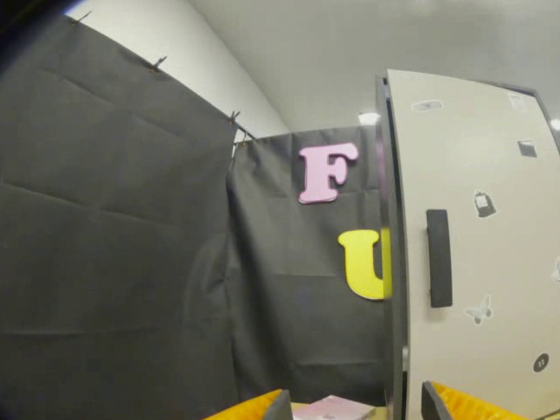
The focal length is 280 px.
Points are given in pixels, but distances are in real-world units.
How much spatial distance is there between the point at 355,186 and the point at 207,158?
68.1cm

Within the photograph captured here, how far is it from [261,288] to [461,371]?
2.757 feet

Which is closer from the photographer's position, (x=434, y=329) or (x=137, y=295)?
(x=434, y=329)

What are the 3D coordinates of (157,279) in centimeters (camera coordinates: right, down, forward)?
(-41.8, 23.8, 83.4)

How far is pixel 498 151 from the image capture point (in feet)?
1.28

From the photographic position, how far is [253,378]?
939mm

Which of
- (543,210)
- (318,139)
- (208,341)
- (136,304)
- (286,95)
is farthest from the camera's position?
(286,95)

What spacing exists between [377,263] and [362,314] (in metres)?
0.23

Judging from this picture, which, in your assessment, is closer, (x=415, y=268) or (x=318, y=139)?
(x=415, y=268)

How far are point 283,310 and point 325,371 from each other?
31.3 cm

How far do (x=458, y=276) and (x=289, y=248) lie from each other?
0.80 m

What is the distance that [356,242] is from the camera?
1.04m

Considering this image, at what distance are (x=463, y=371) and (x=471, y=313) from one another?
11.6 cm

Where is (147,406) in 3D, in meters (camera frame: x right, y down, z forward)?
(-0.469, 0.632, 0.571)

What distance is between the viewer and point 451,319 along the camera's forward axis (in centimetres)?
33.1

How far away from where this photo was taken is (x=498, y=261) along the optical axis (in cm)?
33.5

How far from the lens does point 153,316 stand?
765 millimetres

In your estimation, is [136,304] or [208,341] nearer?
[136,304]

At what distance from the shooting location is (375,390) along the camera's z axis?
29.97 inches

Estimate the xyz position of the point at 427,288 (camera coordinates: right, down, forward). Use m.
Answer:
(0.220, 0.134, 0.358)

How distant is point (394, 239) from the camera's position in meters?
0.40

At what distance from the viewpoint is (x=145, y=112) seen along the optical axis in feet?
2.91

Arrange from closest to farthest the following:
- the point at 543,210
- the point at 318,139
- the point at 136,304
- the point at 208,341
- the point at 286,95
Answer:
the point at 543,210
the point at 136,304
the point at 208,341
the point at 318,139
the point at 286,95
